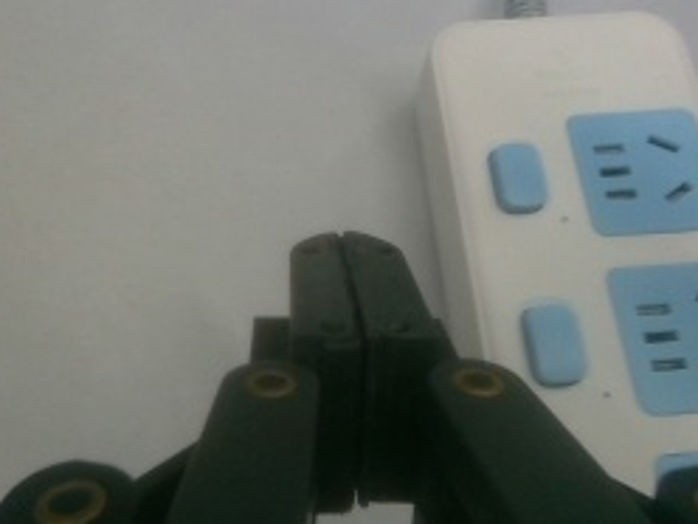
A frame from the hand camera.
Identify the one closer to the camera: pixel (x=612, y=266) or pixel (x=206, y=108). pixel (x=612, y=266)
Please tell me the depth of pixel (x=629, y=26) as seen from the camera. Give it in mm. Digits only. 174
Please verify whether the lens is less than 100 millimetres from pixel (x=204, y=204). no
Tell me how far it is between pixel (x=629, y=26) and pixel (x=204, y=204). Give it in mm. Digits only. 128
